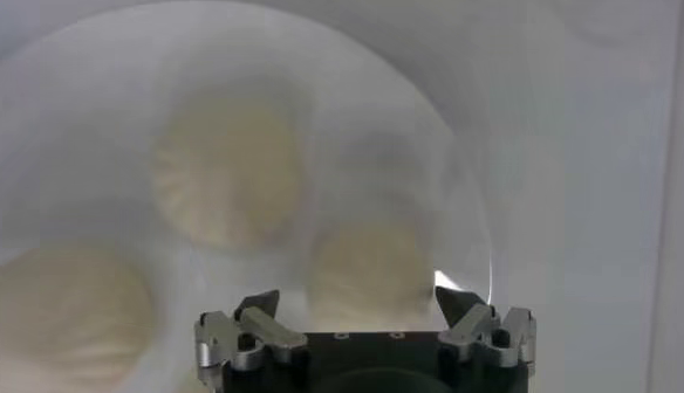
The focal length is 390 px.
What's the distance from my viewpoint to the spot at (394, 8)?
~25 centimeters.
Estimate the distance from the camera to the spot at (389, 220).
~25 centimeters.
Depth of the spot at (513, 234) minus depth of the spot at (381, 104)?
~4 centimeters.
